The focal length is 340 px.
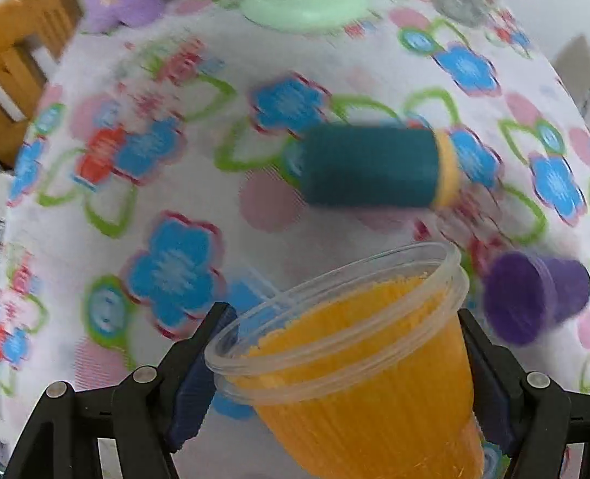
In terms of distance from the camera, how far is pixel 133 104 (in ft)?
0.985

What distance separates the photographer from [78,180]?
0.273 meters

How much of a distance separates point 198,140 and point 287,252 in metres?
0.132

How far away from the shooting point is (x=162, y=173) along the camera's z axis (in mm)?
273

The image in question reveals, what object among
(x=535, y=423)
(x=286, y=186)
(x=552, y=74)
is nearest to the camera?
(x=535, y=423)

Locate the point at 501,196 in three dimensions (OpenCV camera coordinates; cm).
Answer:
(18.7, -3.8, 26.2)

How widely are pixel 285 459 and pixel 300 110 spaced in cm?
29.0

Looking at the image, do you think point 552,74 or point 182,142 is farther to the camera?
point 552,74

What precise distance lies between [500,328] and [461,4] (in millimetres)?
404

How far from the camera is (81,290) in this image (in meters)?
0.239

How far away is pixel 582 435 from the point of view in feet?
0.154

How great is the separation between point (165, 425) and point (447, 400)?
0.223ft

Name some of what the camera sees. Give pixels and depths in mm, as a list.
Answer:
- orange cup [364,396]: 66 mm

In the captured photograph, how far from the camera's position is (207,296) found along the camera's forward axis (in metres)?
0.239

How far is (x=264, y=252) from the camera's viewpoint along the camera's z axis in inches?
9.80

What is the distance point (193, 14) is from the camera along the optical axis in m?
0.352

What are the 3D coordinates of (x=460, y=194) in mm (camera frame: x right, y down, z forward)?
(143, -38, 263)

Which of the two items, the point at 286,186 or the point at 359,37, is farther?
the point at 359,37
